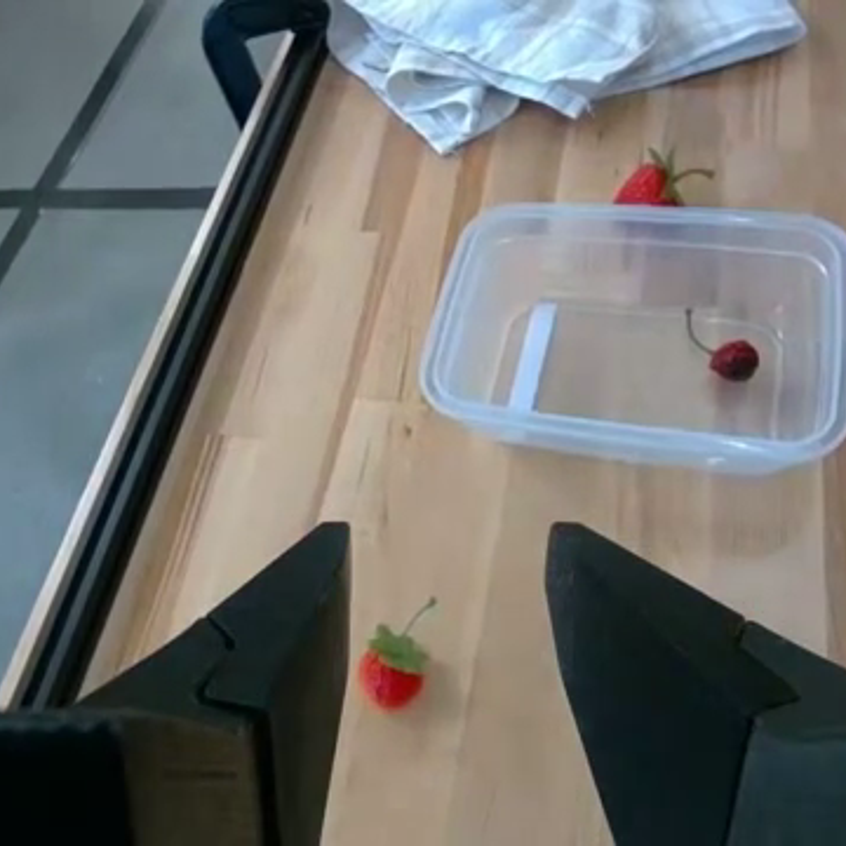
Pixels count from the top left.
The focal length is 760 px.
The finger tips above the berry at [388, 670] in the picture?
Yes.
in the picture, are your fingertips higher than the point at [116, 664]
Yes.
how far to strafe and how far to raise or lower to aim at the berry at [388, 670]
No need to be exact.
Left by 1 centimeter / down by 15 centimeters.
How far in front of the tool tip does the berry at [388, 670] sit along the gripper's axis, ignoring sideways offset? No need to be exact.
About 17 centimeters.
